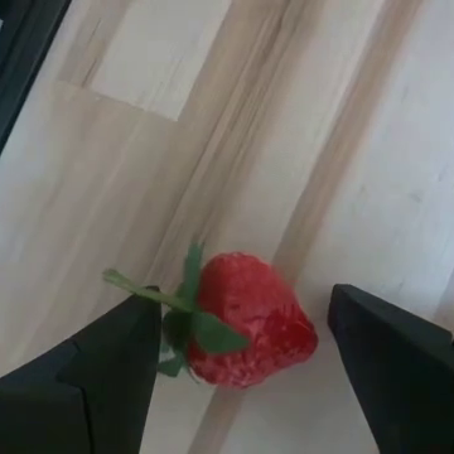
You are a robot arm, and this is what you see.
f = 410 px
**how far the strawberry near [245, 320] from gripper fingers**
About 13 mm

